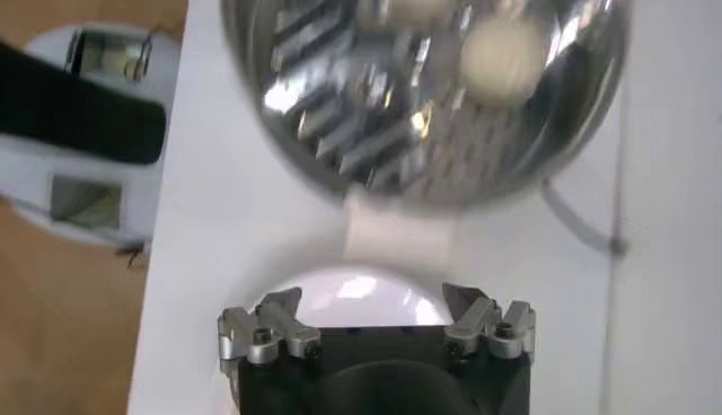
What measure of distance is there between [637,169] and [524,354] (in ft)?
1.591

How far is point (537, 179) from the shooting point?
27.0 centimetres

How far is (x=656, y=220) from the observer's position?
0.499 m

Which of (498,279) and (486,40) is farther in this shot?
(498,279)

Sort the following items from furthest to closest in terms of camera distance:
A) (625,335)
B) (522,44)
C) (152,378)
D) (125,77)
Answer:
(125,77) > (625,335) > (152,378) > (522,44)

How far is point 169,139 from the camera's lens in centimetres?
45.7

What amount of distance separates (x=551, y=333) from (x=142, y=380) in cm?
51.1

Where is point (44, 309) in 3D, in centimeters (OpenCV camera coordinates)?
(-97.8, 29.2, 112.7)

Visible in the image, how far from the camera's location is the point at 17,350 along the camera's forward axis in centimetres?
111.7

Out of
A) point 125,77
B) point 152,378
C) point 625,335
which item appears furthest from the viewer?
point 125,77

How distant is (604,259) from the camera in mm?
492

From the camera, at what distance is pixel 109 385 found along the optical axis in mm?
1131

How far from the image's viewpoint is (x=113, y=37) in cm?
97.6

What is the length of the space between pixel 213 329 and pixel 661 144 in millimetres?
642

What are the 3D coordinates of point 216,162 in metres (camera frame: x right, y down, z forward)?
(-0.183, -0.064, 0.460)

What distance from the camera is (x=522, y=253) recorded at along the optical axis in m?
0.487

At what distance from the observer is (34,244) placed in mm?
1131

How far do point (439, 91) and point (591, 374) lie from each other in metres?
0.422

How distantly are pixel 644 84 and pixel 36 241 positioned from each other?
1552 millimetres

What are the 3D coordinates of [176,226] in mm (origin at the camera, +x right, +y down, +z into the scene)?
(-229, 15, 452)

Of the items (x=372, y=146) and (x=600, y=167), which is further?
(x=600, y=167)

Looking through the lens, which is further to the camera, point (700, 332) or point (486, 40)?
point (700, 332)

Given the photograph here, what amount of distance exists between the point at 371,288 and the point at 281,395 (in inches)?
12.98
